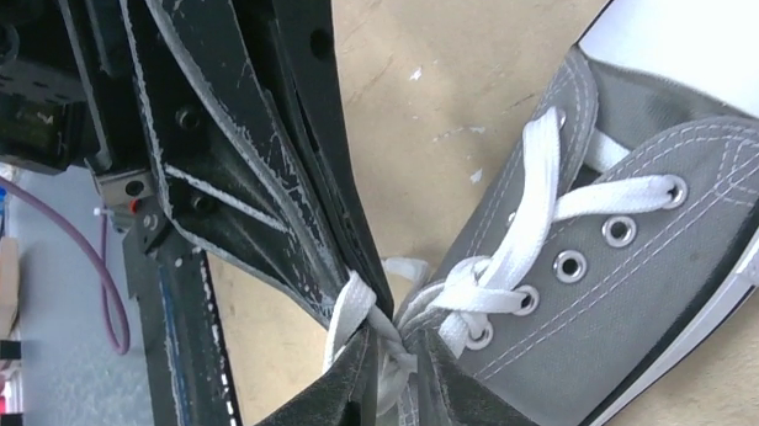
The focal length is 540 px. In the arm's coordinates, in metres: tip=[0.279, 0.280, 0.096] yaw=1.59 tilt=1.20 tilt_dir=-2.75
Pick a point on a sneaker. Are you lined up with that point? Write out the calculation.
Sneaker: pixel (643, 213)
Spot straight below the gripper: (543, 346)
Offset right in the image ≈ 0.055 m
Offset up in the image ≈ 0.034 m
Image right, in the arm's axes = (cos(yaw), sin(yaw)) = (cos(1.59), sin(1.59)) = (-0.019, 1.000)
Image up, in the arm's axes = (-sin(yaw), cos(yaw)) = (-1.000, -0.019)
Move = offset right · image right + offset up · image up = 0.055 · (-0.019, 1.000) + 0.034 · (-1.000, -0.019) = (-0.035, 0.054) m
Goal = tip + move = (0.279, 0.280) + (-0.035, 0.054) = (0.244, 0.334) m
Length of the move = √((-0.035)² + 0.054²) = 0.064 m
Lined up (within 0.02 m)? 0.064 ≥ 0.02, so no
